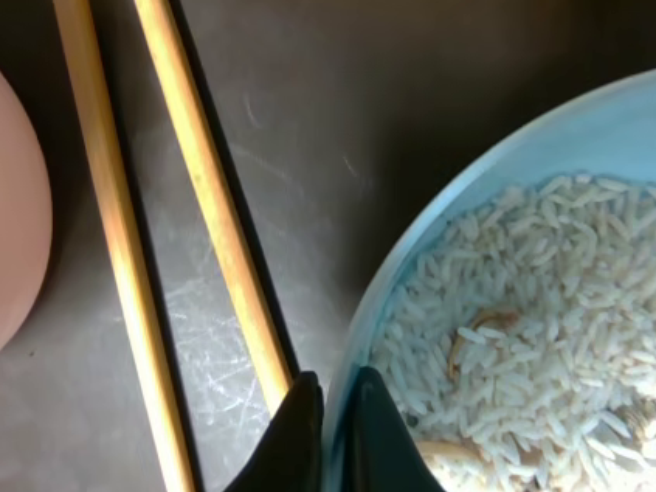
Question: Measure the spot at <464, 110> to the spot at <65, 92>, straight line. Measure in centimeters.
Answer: About 9.7 centimeters

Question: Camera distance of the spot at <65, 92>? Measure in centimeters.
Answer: About 12.3 centimeters

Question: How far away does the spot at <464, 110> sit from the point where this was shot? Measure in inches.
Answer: About 4.5 inches

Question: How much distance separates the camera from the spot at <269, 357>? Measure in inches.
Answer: About 5.1 inches

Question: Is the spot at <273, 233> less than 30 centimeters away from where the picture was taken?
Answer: Yes

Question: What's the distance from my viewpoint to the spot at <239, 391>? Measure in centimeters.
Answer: About 13.4 centimeters

